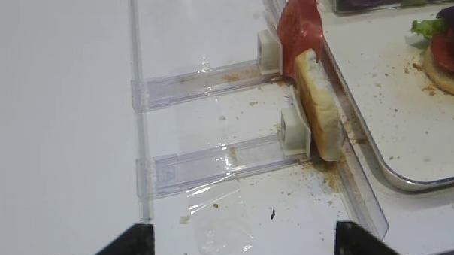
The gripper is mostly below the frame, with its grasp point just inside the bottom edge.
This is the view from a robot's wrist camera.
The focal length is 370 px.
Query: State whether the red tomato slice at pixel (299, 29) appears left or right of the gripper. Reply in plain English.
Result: Right, no doubt.
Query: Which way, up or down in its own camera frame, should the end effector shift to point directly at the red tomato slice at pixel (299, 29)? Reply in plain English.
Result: Head up to aim at the red tomato slice at pixel (299, 29).
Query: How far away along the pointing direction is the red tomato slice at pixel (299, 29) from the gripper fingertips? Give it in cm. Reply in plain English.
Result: 25.0cm ahead.
